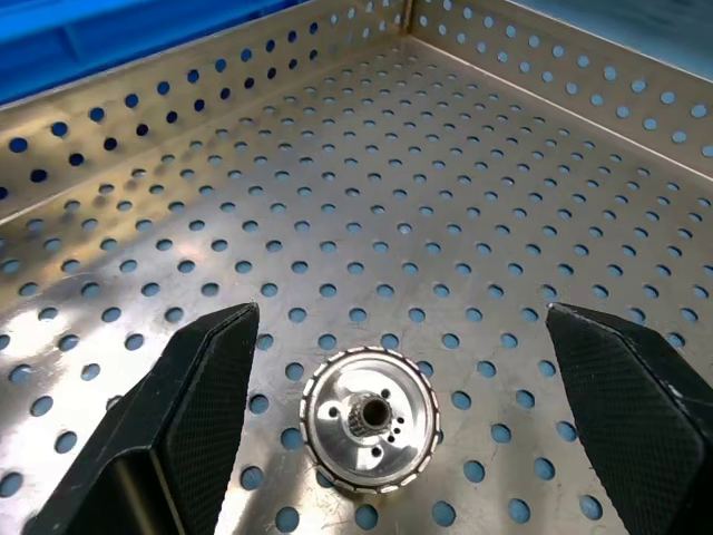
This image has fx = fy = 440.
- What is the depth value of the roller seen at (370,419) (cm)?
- 11.2cm
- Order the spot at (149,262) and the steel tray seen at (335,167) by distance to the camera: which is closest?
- the spot at (149,262)
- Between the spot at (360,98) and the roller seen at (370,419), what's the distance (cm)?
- 19.0cm
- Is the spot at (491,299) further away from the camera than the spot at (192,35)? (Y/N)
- N
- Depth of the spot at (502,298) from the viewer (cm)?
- 16.9cm
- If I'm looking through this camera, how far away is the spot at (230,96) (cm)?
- 22.3cm
